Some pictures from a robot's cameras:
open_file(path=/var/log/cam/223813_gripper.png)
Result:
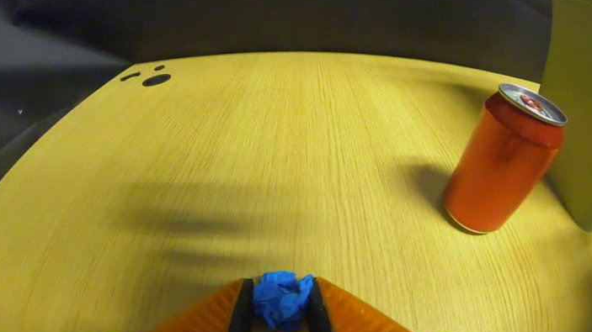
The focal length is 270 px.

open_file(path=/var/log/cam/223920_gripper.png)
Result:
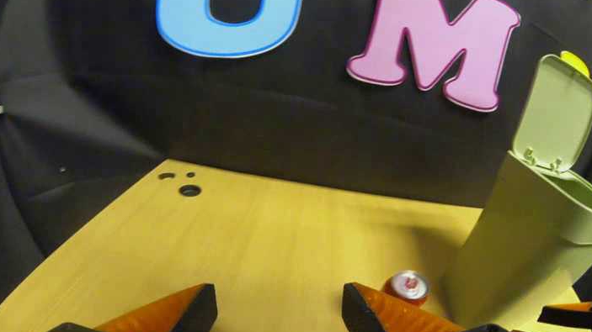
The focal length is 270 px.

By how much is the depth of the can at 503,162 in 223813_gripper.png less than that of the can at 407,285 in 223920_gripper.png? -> 138 mm
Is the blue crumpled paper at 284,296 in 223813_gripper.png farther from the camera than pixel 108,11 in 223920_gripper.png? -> no
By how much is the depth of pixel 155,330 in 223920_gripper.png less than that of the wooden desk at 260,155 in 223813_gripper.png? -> 160 mm
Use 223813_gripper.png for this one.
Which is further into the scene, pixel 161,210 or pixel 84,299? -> pixel 161,210
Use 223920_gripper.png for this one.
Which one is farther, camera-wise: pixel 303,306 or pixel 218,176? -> pixel 218,176
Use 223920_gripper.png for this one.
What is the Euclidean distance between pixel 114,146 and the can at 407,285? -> approx. 710 mm
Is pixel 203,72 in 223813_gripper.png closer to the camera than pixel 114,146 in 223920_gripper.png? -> yes
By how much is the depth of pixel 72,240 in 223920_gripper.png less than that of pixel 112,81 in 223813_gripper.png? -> 78 mm
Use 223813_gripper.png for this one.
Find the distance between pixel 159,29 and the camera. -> approx. 394 mm
